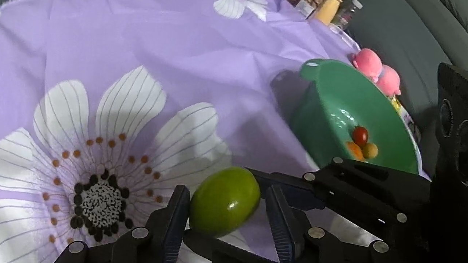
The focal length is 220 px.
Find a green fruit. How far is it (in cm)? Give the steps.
Position in the image: (225, 201)
Edges: (203, 181), (243, 222)
Apparent span = √((243 - 203)² + (222 - 181)²) = 57 px
Physical span ≈ 3.0 cm
Depth = focal length × physical span / apparent span = 220 × 3.0 / 57 = 11.6 cm
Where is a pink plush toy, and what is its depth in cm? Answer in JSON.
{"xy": [366, 61], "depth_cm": 51.7}
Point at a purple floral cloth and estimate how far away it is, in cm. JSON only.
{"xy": [84, 101], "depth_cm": 16.4}
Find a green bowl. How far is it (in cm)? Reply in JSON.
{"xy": [340, 99], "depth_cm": 31.6}
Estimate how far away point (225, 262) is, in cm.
8.6
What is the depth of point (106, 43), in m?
0.221
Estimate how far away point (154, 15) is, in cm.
29.1
